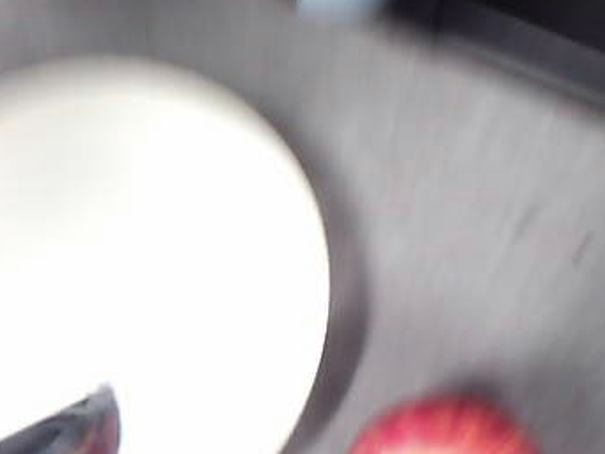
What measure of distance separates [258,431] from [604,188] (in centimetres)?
17.0

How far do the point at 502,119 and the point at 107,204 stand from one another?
0.173 metres

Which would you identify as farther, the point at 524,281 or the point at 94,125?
the point at 94,125

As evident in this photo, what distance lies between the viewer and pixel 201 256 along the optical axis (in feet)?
1.126

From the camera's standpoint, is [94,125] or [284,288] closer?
[284,288]

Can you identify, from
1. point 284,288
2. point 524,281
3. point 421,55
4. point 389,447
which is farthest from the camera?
point 421,55

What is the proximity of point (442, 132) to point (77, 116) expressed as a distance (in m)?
0.156

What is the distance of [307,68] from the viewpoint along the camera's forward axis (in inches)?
14.50

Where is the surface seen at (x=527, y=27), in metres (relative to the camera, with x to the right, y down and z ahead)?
(0.097, -0.086, 0.340)

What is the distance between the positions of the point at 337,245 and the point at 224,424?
0.281ft

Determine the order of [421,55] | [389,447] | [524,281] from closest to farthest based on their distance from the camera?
[389,447]
[524,281]
[421,55]

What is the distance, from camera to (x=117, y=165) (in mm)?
358

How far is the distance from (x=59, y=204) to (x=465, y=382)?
7.42 inches

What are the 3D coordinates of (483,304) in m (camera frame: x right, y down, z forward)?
(0.072, 0.031, 0.314)

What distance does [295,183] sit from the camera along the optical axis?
329 mm

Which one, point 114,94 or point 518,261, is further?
point 114,94

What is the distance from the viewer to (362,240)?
33.5 centimetres

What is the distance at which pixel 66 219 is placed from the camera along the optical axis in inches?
14.12

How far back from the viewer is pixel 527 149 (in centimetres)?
33.0

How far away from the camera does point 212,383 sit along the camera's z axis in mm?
328

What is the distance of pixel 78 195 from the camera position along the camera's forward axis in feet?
1.179

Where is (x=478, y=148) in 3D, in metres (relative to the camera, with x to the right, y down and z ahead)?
(0.075, -0.034, 0.336)

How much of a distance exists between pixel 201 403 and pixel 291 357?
0.131 ft
